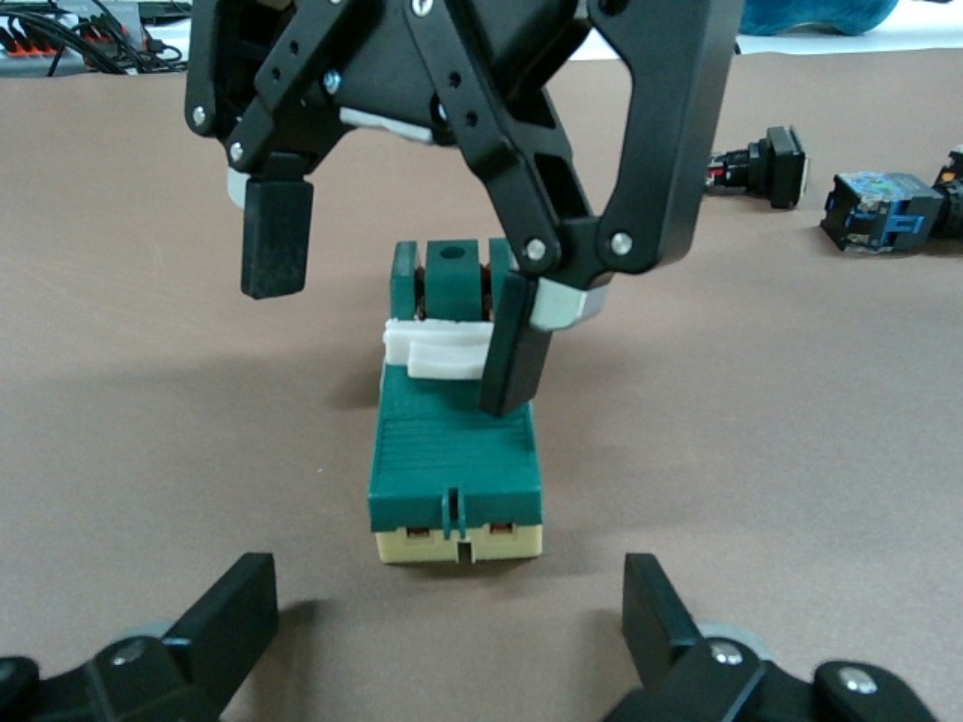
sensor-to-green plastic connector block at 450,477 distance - 14.6 cm.
